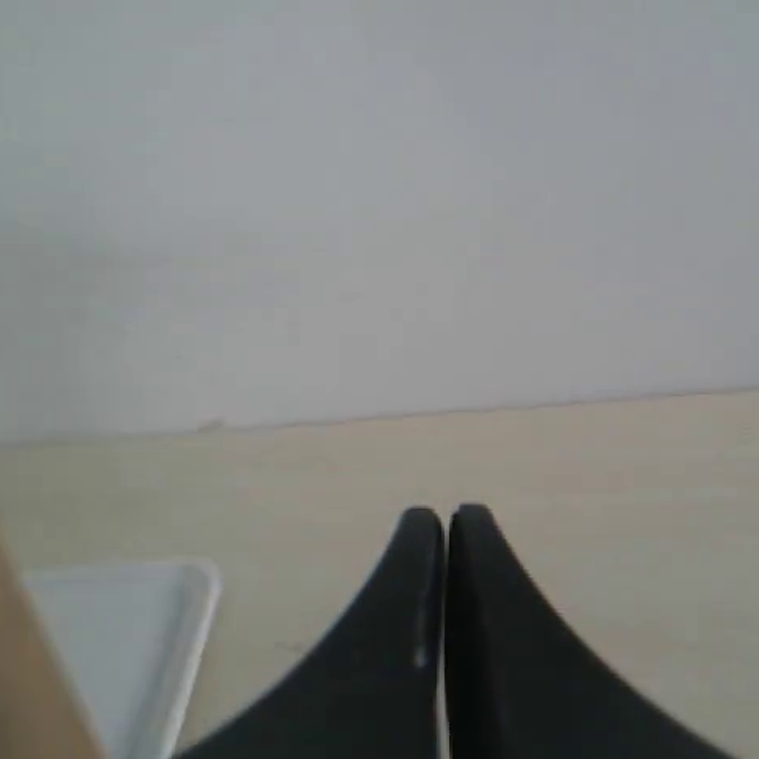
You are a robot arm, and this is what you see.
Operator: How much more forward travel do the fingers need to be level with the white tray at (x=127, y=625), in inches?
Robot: 10.5 inches
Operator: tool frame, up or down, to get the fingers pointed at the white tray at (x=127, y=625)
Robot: down
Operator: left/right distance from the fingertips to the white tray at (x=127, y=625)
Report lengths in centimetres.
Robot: left: 17.9 centimetres
